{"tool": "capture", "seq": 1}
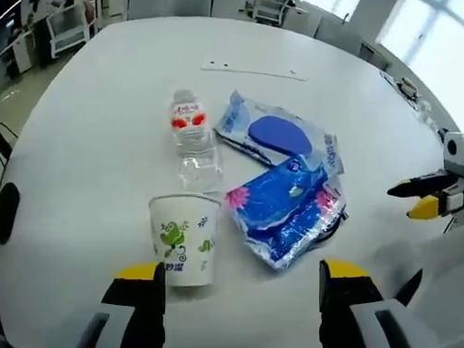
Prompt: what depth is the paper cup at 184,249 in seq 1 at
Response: 0.149 meters.

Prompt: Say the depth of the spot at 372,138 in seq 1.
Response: 0.400 meters.

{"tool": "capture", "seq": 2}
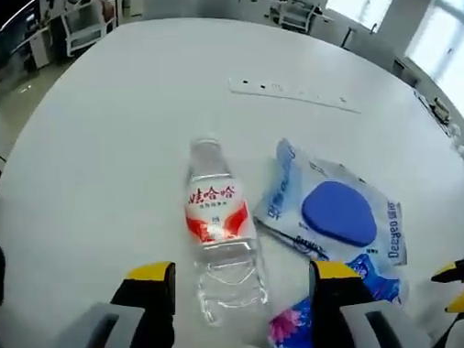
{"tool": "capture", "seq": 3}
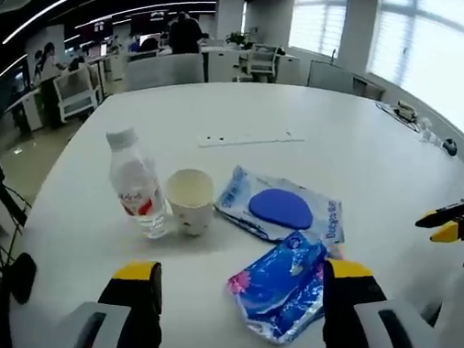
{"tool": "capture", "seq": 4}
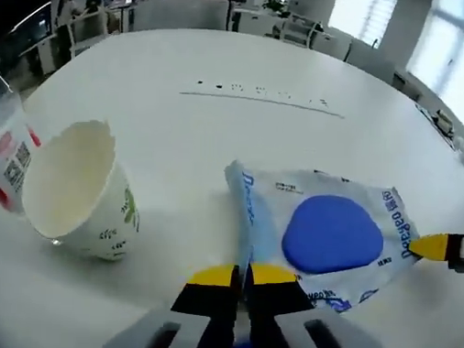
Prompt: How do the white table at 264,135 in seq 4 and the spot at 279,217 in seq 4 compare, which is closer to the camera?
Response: The spot at 279,217 in seq 4.

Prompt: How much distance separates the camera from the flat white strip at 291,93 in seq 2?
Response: 0.333 meters.

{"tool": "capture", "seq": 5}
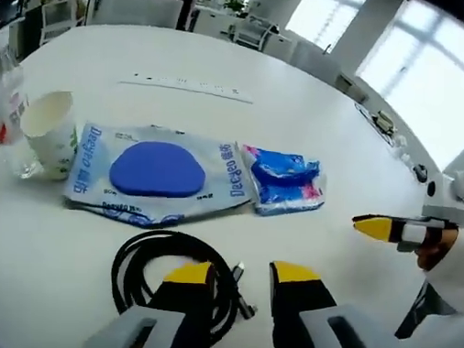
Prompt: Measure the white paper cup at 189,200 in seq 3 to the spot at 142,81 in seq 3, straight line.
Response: 0.936 meters.

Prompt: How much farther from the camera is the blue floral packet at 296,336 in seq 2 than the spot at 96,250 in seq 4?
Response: 0.032 meters.

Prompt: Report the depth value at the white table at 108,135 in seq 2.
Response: 0.226 meters.

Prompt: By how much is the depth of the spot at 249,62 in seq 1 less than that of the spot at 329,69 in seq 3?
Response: 0.844 meters.

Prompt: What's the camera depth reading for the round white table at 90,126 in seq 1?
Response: 0.266 meters.

